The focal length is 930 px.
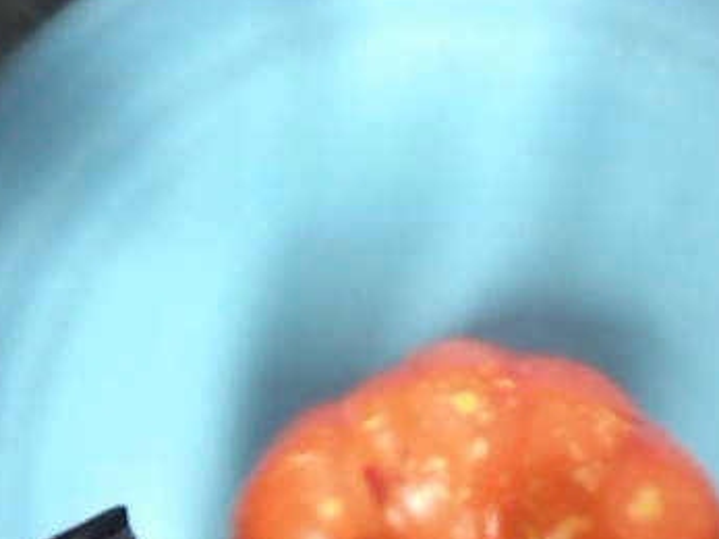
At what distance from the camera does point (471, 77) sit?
0.568 ft

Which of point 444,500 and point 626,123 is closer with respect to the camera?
point 444,500

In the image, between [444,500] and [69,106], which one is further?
[69,106]

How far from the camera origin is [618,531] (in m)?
0.110

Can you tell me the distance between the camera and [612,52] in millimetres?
168

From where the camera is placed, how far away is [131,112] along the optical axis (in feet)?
0.552

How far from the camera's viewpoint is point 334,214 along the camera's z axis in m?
0.177

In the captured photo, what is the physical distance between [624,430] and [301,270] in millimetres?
78

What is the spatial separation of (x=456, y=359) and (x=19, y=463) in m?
0.090

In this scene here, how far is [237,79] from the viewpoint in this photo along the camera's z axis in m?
0.171

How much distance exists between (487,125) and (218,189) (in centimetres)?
5.1

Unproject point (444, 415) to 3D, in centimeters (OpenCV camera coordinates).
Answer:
(1.1, 1.8, 11.6)

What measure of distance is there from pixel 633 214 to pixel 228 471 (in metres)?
0.088

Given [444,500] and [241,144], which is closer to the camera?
[444,500]

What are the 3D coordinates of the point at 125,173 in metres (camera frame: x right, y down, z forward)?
(-0.040, -0.017, 0.172)

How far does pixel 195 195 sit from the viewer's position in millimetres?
176

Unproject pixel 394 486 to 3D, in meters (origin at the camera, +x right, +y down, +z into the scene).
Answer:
(0.004, 0.027, 0.115)

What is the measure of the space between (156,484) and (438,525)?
3.05 inches

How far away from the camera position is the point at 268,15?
0.545ft

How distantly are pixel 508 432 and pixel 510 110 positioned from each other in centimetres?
7.8

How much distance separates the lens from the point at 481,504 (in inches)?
4.39
